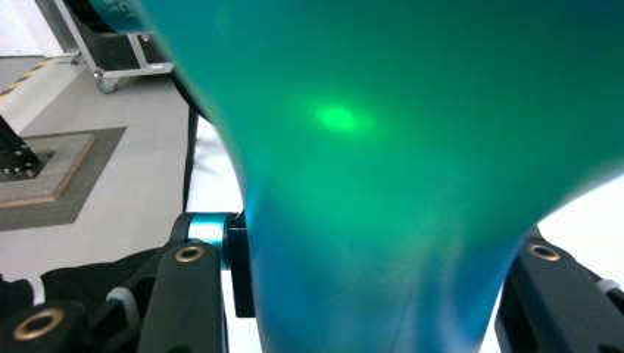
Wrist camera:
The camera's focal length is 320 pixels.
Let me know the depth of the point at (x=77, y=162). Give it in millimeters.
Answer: 1306 mm
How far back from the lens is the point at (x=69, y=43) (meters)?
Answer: 1.947 m
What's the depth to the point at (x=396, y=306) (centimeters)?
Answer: 6.0 cm
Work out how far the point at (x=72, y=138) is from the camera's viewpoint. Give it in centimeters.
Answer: 141.4 cm
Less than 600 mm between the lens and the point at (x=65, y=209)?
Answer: No
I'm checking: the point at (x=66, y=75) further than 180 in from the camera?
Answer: No
